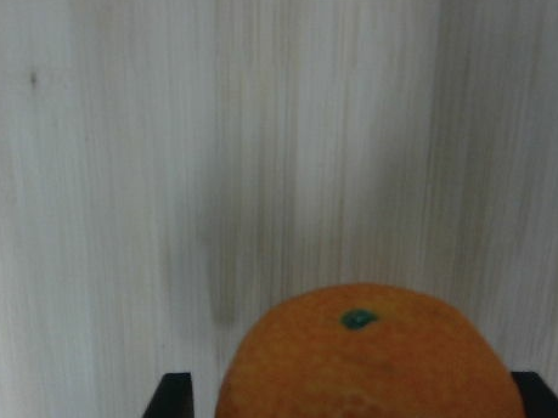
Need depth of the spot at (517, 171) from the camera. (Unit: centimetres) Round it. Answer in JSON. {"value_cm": 15}
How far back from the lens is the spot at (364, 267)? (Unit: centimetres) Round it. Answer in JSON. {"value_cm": 16}
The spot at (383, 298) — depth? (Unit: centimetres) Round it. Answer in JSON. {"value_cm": 14}
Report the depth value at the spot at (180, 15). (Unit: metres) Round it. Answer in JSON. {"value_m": 0.14}
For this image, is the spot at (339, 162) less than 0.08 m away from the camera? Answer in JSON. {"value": false}
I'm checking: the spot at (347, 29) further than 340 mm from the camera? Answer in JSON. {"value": false}
